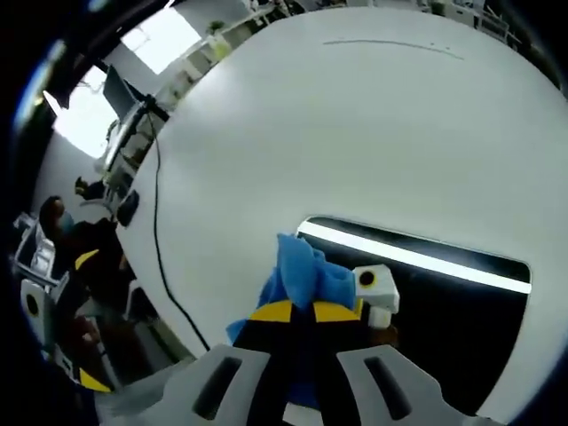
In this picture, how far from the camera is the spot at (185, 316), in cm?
about 17.2 centimetres
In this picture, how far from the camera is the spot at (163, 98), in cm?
about 250.0 centimetres
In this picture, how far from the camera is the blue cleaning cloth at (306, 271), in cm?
about 11.0 centimetres
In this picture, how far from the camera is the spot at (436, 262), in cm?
about 10.2 centimetres
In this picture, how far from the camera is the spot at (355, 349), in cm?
about 6.2 centimetres
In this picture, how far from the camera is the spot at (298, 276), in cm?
about 10.8 centimetres
